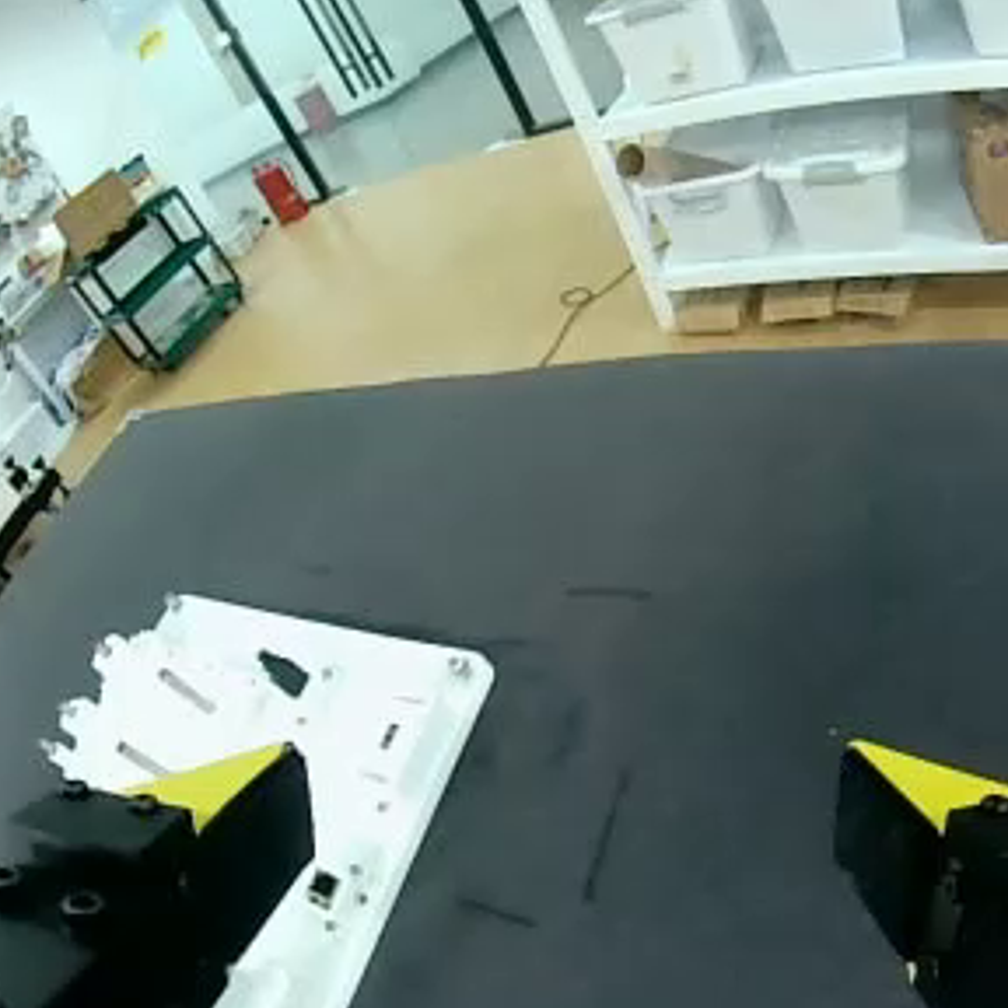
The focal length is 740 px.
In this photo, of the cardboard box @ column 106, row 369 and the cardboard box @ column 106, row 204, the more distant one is the cardboard box @ column 106, row 369.
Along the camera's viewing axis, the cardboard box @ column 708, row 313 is 162 cm out.
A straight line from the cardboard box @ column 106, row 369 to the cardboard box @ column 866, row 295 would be 330 cm long.
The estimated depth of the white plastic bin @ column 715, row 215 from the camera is 144 cm.
